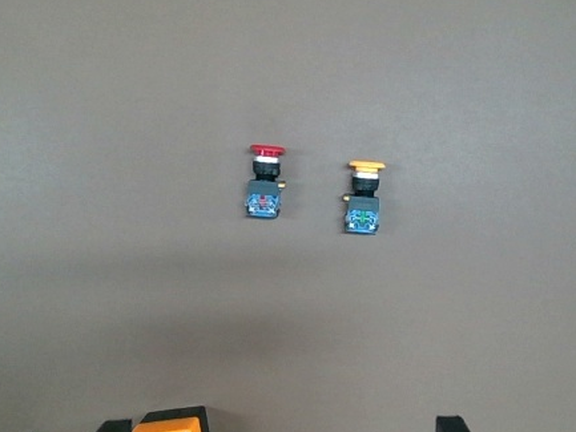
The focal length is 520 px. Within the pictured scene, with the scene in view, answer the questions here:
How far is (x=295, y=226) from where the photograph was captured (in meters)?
0.580

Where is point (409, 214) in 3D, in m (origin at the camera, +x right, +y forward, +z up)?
(0.135, 0.567, 0.001)

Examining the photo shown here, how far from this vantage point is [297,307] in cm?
58.5

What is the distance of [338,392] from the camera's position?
585mm

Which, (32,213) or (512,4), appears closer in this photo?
(512,4)

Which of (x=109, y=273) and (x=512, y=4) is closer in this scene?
(x=512, y=4)

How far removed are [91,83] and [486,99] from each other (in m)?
0.438

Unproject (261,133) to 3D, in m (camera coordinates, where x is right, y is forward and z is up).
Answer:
(-0.028, 0.579, 0.091)

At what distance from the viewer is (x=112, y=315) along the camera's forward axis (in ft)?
1.987

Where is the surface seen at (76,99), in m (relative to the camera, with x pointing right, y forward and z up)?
(-0.237, 0.598, 0.131)

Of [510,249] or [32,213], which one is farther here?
[32,213]

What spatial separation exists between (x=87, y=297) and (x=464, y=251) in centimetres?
43.6

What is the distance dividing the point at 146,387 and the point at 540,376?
45.6 cm

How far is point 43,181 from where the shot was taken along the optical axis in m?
0.606

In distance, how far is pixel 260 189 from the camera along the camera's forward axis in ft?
1.812

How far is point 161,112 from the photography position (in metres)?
0.589

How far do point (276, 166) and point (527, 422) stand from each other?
1.341 feet

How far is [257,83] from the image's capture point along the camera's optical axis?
22.70 inches

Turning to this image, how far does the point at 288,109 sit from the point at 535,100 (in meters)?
0.269

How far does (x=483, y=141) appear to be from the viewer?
0.555 meters

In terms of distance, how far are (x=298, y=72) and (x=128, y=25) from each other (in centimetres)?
19.6
